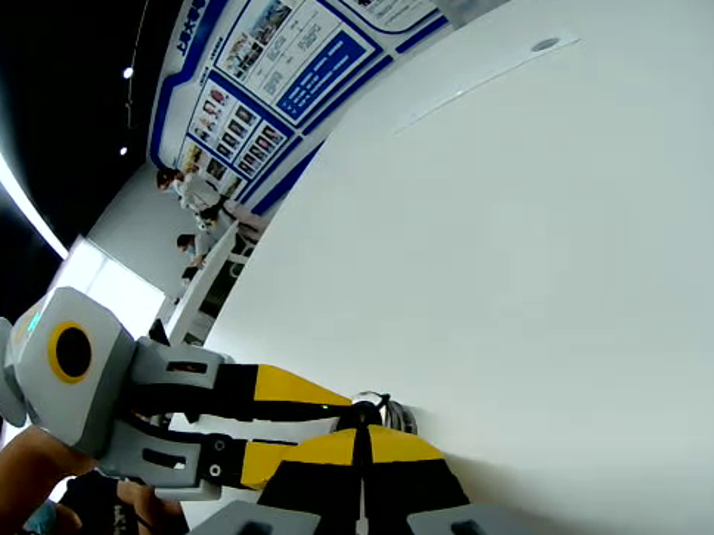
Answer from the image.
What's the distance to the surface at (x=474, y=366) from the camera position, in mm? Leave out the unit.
126
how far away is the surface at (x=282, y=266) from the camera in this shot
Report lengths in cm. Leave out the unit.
44.5
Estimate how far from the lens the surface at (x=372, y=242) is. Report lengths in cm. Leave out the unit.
27.2
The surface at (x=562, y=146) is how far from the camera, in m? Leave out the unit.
0.155
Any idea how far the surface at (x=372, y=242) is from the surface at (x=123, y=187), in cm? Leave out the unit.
483.1
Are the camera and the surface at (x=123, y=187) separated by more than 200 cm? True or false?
True
